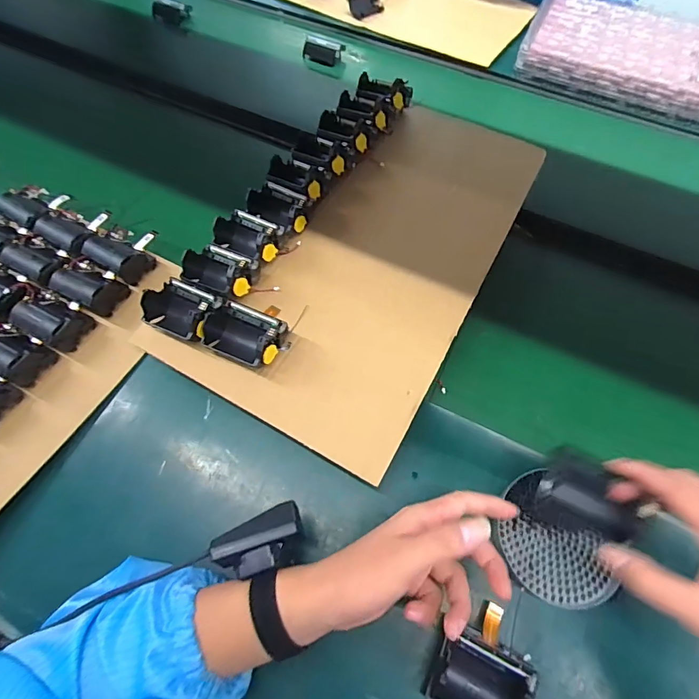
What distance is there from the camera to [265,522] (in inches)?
13.68

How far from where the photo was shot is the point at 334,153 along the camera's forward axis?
51.5 centimetres

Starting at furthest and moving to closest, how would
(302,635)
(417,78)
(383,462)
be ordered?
(417,78)
(383,462)
(302,635)

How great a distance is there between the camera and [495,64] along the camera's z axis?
74.9 cm

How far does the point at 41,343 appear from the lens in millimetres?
486

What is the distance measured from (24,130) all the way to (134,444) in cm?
53.7

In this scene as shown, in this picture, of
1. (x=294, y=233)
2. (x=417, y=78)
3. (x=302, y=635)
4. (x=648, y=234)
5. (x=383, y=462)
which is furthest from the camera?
(x=417, y=78)

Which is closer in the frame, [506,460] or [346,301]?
[506,460]

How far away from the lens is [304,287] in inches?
18.66

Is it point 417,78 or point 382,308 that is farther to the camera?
point 417,78

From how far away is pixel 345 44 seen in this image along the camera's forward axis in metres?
0.769

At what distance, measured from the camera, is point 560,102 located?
28.47 inches

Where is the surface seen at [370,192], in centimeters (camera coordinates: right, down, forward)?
(2.8, -20.6, 54.5)

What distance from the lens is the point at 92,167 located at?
63.6 cm

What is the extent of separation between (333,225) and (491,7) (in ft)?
2.291

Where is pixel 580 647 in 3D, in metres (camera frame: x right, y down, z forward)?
(0.201, 0.257, 0.373)

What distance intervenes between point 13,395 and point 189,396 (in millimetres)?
173

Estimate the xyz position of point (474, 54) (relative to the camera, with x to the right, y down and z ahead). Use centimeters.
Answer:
(23.2, -54.6, 74.8)

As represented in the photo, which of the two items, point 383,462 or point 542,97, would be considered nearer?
point 383,462

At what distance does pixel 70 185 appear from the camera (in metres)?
0.596

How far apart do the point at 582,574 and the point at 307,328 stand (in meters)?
0.348

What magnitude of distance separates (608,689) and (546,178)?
65.3 cm

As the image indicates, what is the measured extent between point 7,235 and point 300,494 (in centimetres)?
46.7
